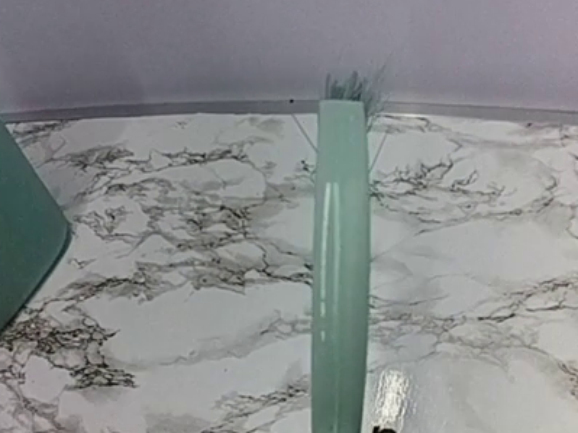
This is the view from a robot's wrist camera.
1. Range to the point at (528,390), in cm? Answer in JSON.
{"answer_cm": 31.9}
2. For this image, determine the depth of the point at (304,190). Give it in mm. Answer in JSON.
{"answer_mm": 476}
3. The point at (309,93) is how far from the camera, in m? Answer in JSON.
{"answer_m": 0.565}
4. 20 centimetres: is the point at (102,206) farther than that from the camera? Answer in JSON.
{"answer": true}
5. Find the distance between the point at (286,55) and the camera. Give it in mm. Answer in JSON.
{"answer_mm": 529}
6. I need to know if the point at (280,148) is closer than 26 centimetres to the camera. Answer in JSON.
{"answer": false}
